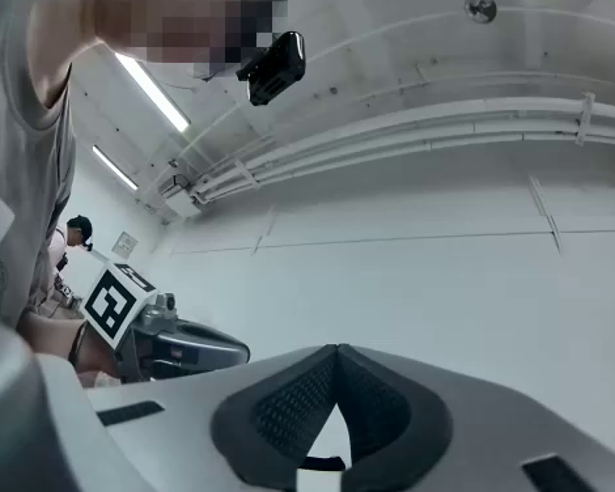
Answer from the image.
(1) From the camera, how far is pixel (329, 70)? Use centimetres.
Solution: roughly 155.7 centimetres
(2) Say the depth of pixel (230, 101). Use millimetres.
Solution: roughly 1919 millimetres
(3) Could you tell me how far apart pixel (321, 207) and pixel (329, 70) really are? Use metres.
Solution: roughly 1.373 metres
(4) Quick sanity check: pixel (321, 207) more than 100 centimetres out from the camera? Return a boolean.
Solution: true
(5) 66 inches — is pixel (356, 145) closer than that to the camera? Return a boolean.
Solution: true
